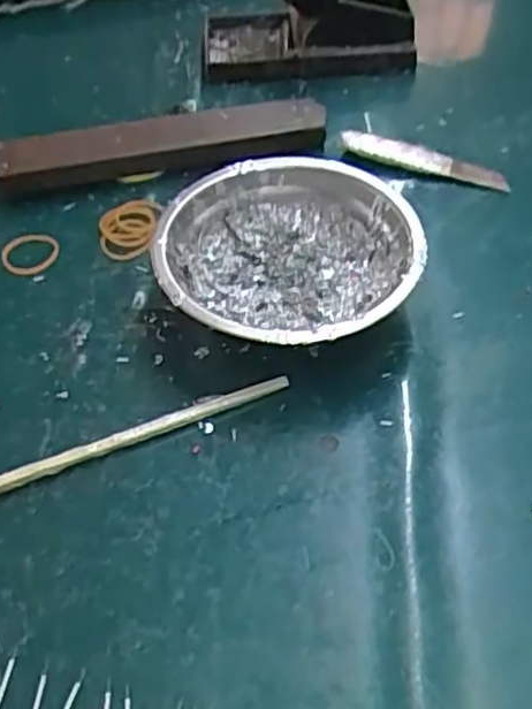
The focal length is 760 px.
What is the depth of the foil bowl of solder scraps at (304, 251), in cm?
37.7
